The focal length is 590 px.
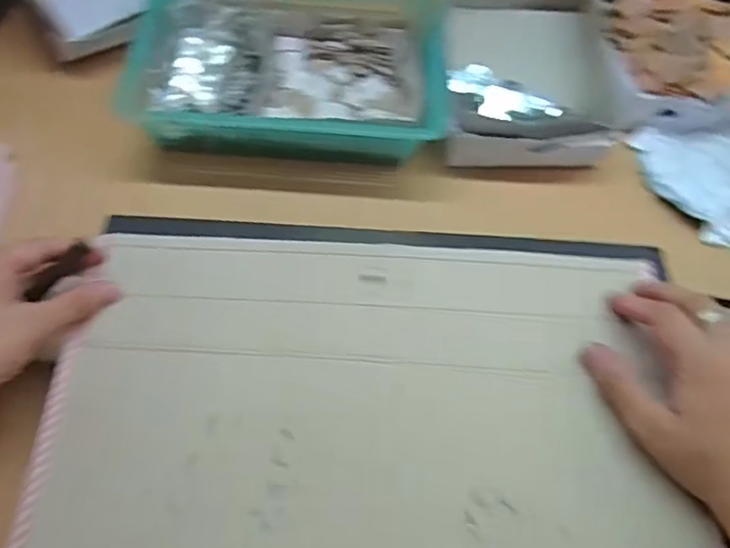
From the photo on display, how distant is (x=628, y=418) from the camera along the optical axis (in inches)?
14.29

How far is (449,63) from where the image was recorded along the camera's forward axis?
0.530 meters

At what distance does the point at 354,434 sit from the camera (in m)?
0.360

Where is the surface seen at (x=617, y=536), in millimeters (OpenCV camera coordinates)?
(136, 143, 336)

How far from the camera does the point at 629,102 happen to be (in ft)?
1.646

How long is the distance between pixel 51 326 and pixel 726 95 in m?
0.541

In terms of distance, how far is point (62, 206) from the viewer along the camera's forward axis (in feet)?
1.467

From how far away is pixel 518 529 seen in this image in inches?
13.25

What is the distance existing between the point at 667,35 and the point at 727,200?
0.155 m

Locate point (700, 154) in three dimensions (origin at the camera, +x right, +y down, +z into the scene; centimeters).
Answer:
(27.8, -10.0, 51.4)

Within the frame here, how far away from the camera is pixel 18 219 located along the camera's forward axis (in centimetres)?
42.7

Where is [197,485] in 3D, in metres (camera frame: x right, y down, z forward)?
(-0.095, 0.119, 0.329)

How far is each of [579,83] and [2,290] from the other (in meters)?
0.463

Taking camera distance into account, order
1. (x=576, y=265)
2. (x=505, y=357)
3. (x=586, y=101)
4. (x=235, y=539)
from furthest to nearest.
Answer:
(x=586, y=101) → (x=576, y=265) → (x=505, y=357) → (x=235, y=539)

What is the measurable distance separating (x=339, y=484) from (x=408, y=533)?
46 millimetres

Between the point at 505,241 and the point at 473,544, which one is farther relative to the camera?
the point at 505,241

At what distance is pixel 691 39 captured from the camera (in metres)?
0.523

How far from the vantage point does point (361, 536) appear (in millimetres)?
331

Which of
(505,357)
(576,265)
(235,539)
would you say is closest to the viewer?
(235,539)

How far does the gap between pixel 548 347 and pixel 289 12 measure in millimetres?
353

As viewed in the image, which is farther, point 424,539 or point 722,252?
point 722,252

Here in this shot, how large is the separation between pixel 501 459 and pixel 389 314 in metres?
0.114

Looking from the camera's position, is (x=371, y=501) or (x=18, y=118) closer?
(x=371, y=501)
